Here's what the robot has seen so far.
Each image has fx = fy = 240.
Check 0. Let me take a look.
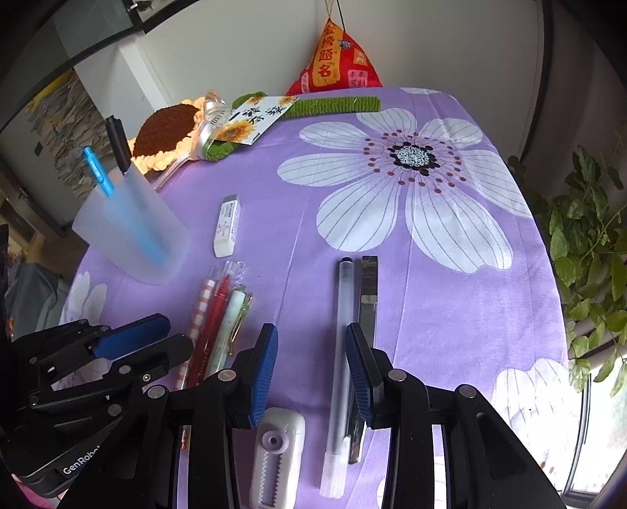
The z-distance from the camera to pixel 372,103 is 0.255 m.
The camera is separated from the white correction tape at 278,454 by 0.098 m.
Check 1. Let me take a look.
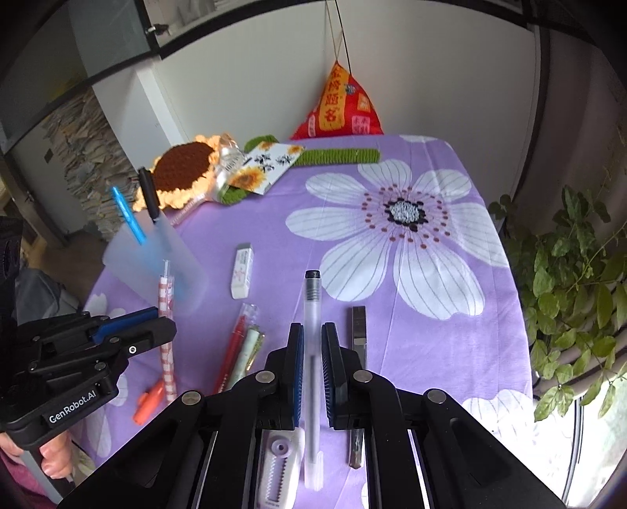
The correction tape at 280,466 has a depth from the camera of 0.120 m.
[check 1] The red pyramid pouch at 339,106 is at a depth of 0.399 m.
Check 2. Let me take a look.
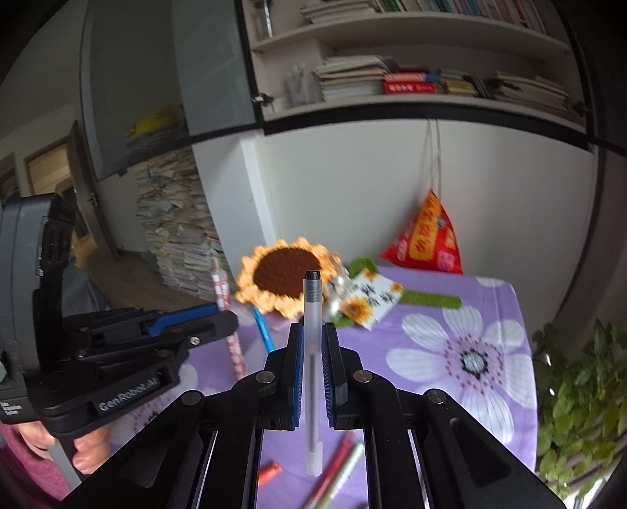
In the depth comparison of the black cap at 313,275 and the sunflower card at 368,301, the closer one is the black cap.
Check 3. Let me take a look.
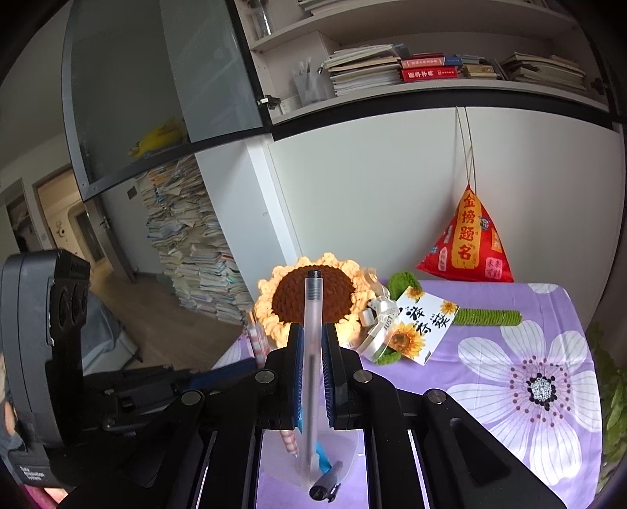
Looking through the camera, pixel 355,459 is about 0.189 m away.
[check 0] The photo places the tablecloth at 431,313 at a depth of 0.131 m.
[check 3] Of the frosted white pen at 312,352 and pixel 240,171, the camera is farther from pixel 240,171.
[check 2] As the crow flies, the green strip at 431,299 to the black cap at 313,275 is 0.336 m.
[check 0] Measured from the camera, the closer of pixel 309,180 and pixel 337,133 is pixel 309,180.
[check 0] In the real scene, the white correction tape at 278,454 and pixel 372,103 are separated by 0.363 m, point to point.
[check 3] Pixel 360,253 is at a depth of 0.686 m.
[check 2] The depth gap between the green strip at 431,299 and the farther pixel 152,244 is 1.031 m.
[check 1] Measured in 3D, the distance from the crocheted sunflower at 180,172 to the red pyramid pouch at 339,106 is 0.322 m.
